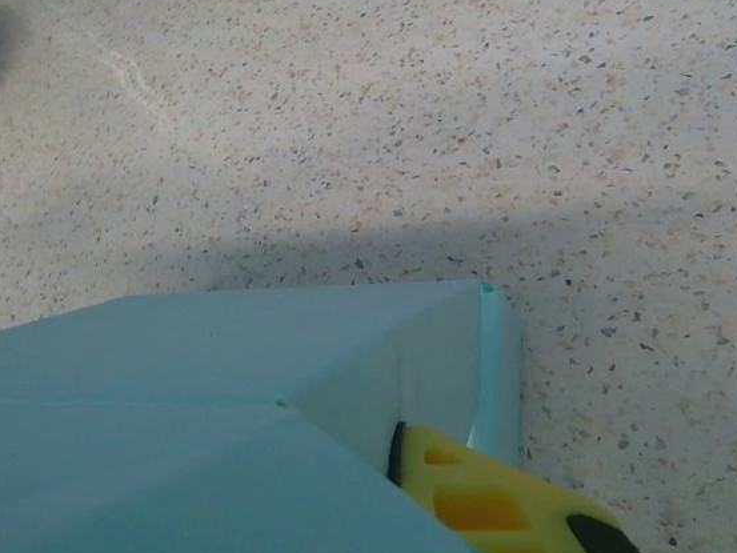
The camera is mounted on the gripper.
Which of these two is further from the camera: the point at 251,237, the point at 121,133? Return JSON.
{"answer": "point at 121,133"}
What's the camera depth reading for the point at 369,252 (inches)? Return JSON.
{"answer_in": 8.5}
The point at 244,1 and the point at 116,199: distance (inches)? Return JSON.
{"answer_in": 5.7}
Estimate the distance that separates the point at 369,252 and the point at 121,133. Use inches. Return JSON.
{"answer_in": 7.9}
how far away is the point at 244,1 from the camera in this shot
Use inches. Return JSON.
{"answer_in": 12.6}
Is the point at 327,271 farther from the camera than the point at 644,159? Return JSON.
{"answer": true}
